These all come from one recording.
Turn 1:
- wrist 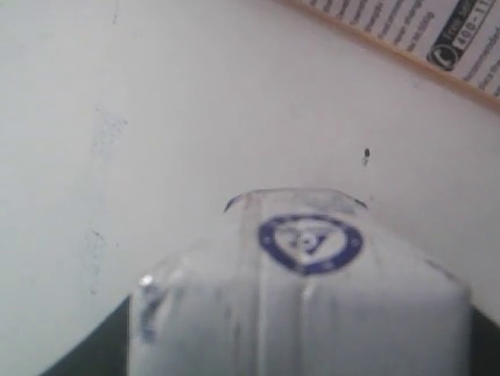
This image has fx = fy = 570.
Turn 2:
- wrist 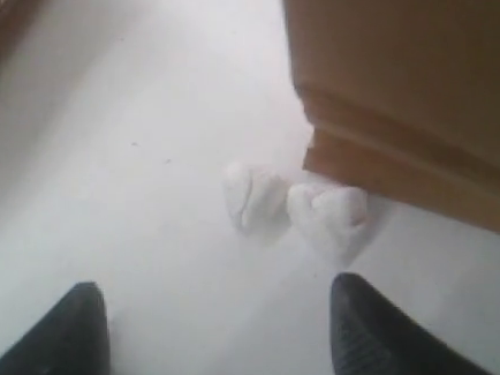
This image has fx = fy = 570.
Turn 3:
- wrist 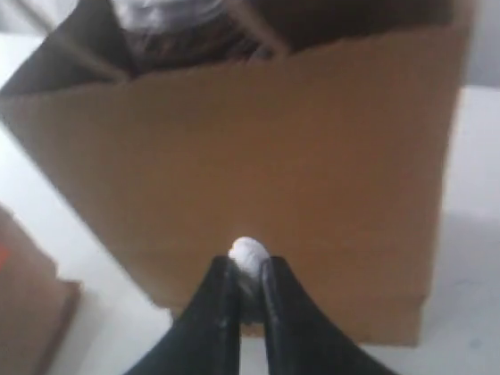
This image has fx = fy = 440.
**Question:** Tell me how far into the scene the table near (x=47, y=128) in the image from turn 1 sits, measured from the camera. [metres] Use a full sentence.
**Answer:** From the lens, the table near (x=47, y=128) in the image from turn 1 is about 0.206 m away.

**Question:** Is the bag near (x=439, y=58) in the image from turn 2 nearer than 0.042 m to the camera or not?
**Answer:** no

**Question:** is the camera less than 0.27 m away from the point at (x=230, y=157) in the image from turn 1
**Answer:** yes

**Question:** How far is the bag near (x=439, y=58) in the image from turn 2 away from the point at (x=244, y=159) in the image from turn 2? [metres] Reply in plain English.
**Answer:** Straight-line distance, the bag near (x=439, y=58) in the image from turn 2 to the point at (x=244, y=159) in the image from turn 2: 0.096 m.

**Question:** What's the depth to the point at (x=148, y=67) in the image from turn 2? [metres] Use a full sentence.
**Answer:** From where the picture was taken, the point at (x=148, y=67) in the image from turn 2 is about 0.192 m away.

